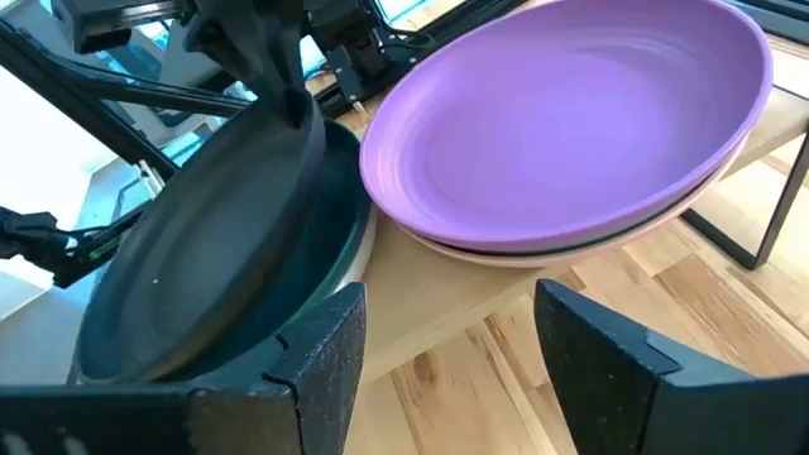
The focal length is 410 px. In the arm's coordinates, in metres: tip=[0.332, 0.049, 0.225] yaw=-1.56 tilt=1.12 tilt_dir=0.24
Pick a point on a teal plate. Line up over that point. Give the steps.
Teal plate: pixel (331, 240)
Going straight down, the gripper lands: below the image
Error right in the image ≈ -0.092 m
Error up in the image ≈ 0.094 m
Image right, in the arm's axes = (cos(yaw), sin(yaw)) = (cos(-1.56), sin(-1.56)) = (0.011, -1.000)
Image up, in the arm's axes = (-sin(yaw), cos(yaw)) = (1.000, 0.011)
Move = error right × image right + error up × image up = -0.092 × (0.011, -1.000) + 0.094 × (1.000, 0.011) = (0.093, 0.093) m
Goal = tip + move = (0.332, 0.049) + (0.093, 0.093) = (0.425, 0.142) m
Length of the move = √(0.093² + 0.093²) = 0.132 m
Already lined up (within 0.02 m)? 0.132 ≥ 0.02, so no
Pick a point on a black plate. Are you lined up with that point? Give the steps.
Black plate: pixel (204, 247)
Going straight down, the gripper lands: below the image
Error right in the image ≈ -0.192 m
Error up in the image ≈ 0.115 m
Image right, in the arm's axes = (cos(yaw), sin(yaw)) = (cos(-1.56), sin(-1.56)) = (0.011, -1.000)
Image up, in the arm's axes = (-sin(yaw), cos(yaw)) = (1.000, 0.011)
Move = error right × image right + error up × image up = -0.192 × (0.011, -1.000) + 0.115 × (1.000, 0.011) = (0.113, 0.193) m
Goal = tip + move = (0.332, 0.049) + (0.113, 0.193) = (0.445, 0.242) m
Length of the move = √(0.113² + 0.193²) = 0.224 m
Lined up (within 0.02 m)? 0.224 ≥ 0.02, so no
